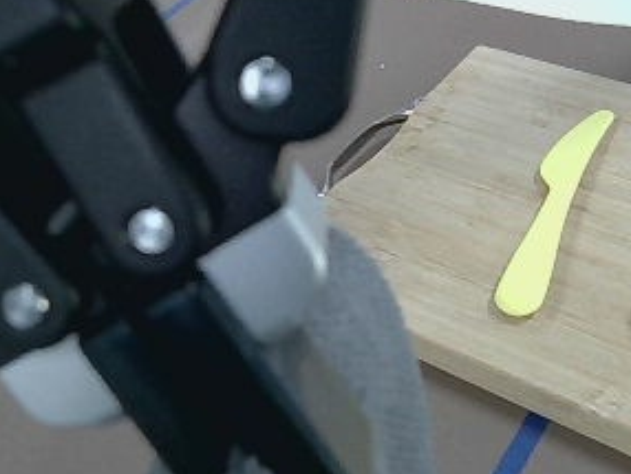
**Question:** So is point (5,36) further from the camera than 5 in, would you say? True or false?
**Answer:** false

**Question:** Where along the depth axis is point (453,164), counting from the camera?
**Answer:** roughly 22.9 in

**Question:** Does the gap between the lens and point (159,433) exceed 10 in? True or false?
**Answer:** false

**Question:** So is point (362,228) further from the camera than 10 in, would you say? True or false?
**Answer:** true

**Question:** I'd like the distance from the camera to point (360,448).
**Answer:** roughly 5.3 in

